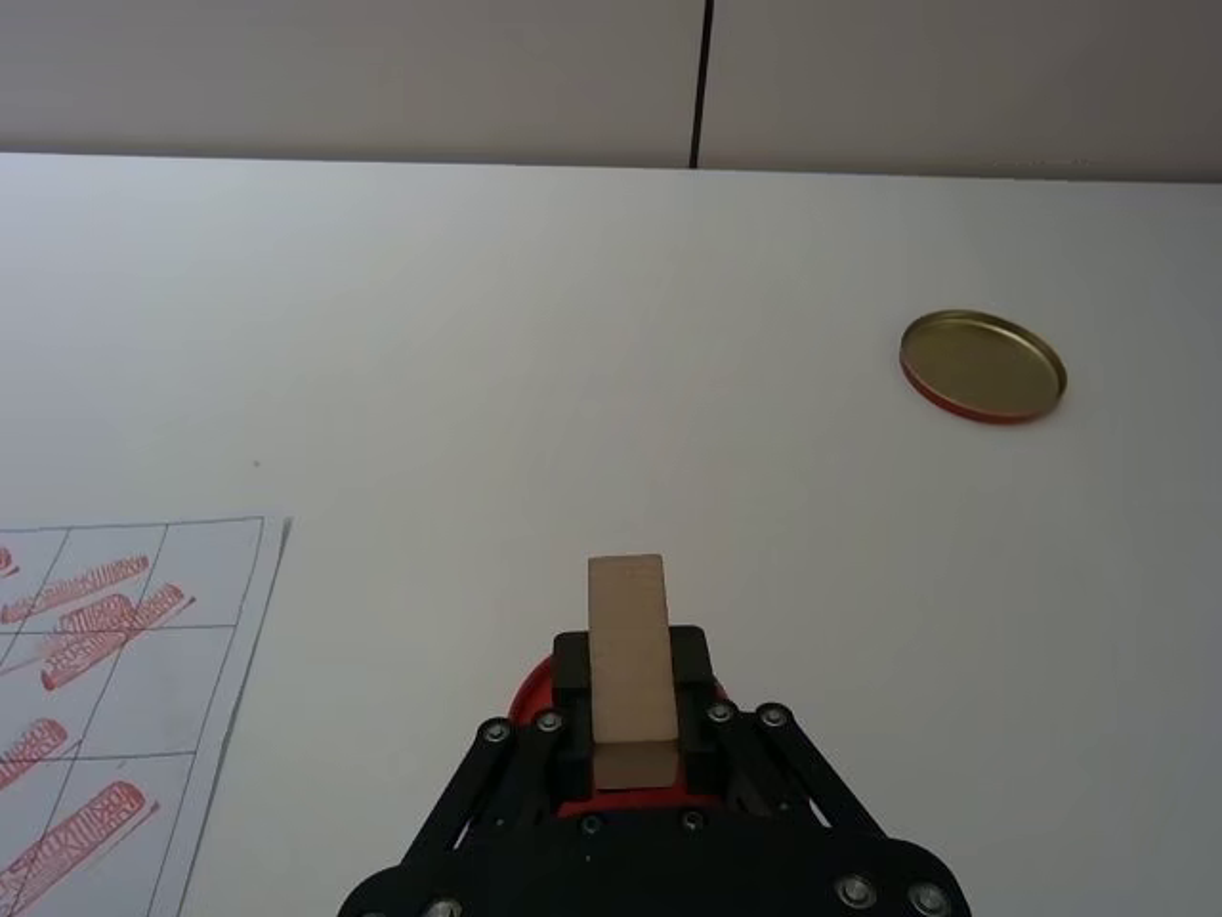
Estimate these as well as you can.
I'm wondering whether the stamp is less wide than 0.03m. Reply YES or NO. YES
What is the true 3D distance from the stamp at pixel (629,652) to the round disc at pixel (984,365)? Answer in meters. approx 0.238m
Of the round disc and the stamp, which lies nearer to the camera? The stamp is closer.
